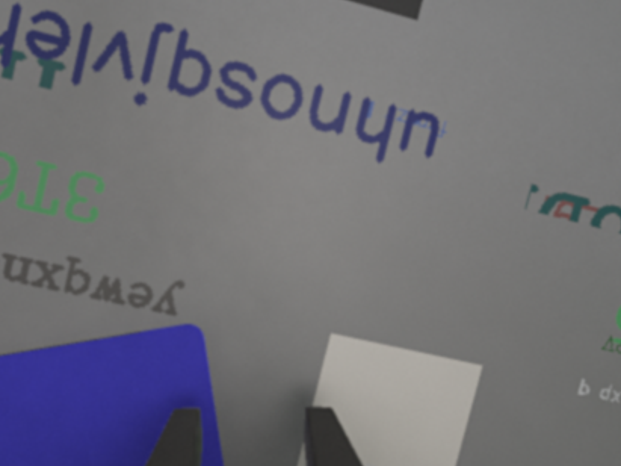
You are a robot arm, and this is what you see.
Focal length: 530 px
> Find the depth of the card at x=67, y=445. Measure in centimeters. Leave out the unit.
10.0
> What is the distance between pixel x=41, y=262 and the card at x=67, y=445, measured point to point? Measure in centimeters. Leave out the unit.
3.6
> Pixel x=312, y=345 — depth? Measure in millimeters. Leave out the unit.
109
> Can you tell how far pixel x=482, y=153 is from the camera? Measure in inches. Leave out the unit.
4.4
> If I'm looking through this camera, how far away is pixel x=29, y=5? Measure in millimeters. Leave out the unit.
89
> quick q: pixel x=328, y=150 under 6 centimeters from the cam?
No
